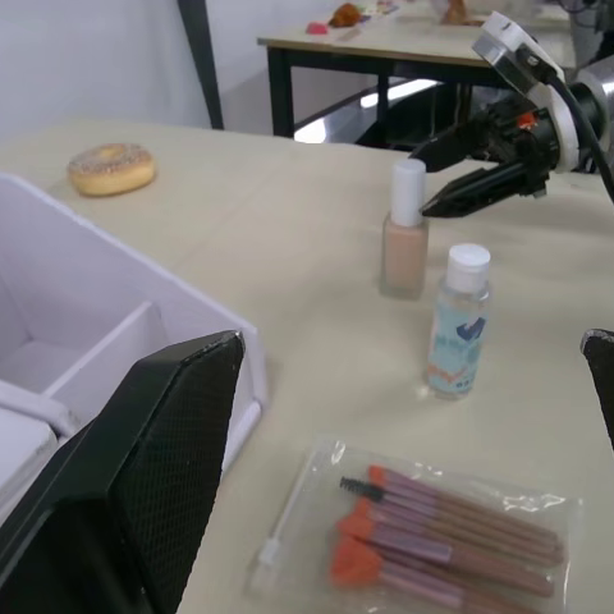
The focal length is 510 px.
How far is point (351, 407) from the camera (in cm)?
32.9
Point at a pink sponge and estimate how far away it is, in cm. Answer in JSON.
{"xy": [316, 28], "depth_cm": 126.7}
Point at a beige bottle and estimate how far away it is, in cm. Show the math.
Position in the image: (404, 229)
Endpoints: (402, 297), (410, 160)
Span in the image = sqrt((410 - 402)^2 + (297 - 160)^2) = 137 px
Physical span: about 11.1 cm
Distance = focal length * physical span / span in the image = 510 * 11.1 / 137 = 41.3 cm
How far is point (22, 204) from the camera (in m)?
0.273
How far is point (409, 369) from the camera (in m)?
0.358
